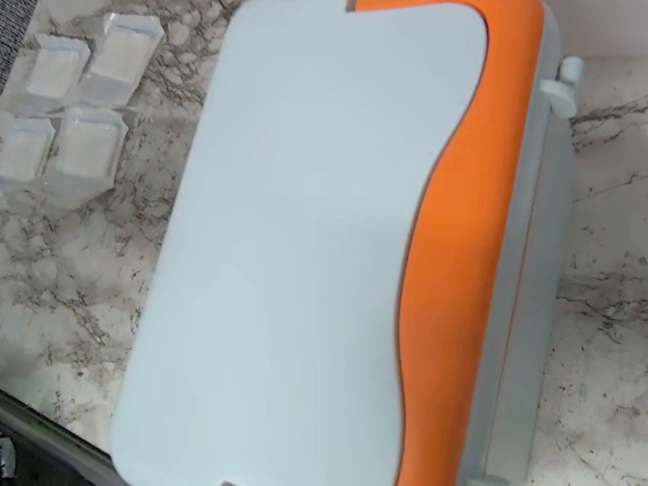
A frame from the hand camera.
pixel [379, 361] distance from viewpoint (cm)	16.0
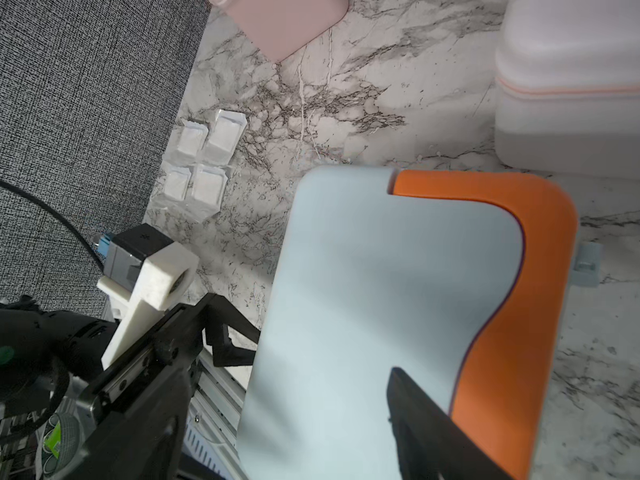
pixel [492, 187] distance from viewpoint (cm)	14.5
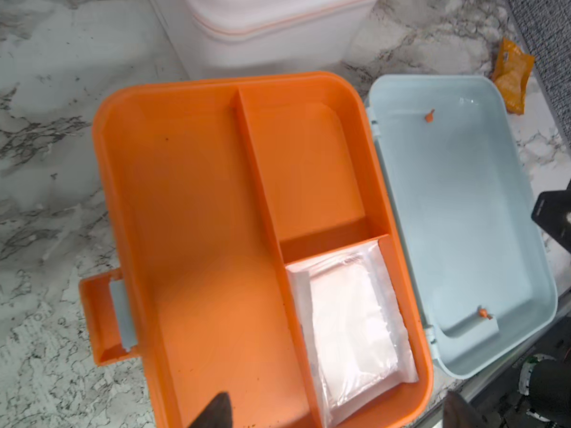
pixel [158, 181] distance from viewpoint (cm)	19.8
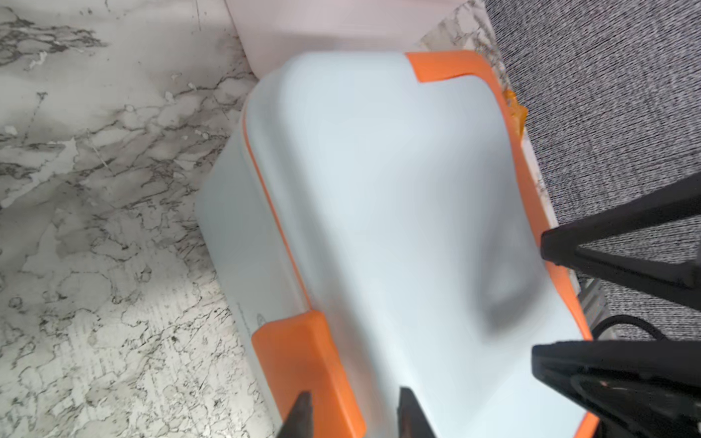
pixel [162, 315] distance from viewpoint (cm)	20.3
